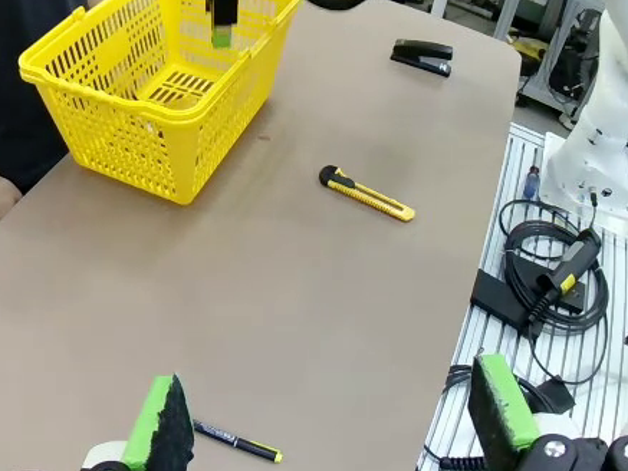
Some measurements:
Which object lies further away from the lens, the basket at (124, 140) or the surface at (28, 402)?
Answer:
basket at (124, 140)
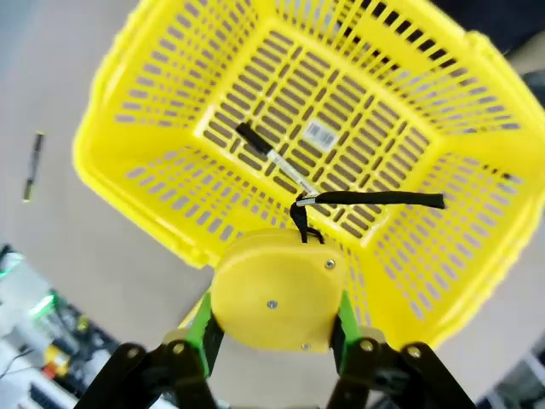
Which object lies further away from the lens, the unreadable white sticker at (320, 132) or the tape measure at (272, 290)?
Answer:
unreadable white sticker
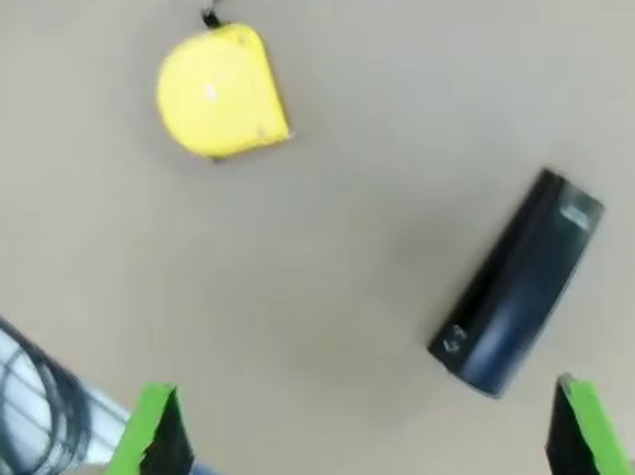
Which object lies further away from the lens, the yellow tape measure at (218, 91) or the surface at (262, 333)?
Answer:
surface at (262, 333)
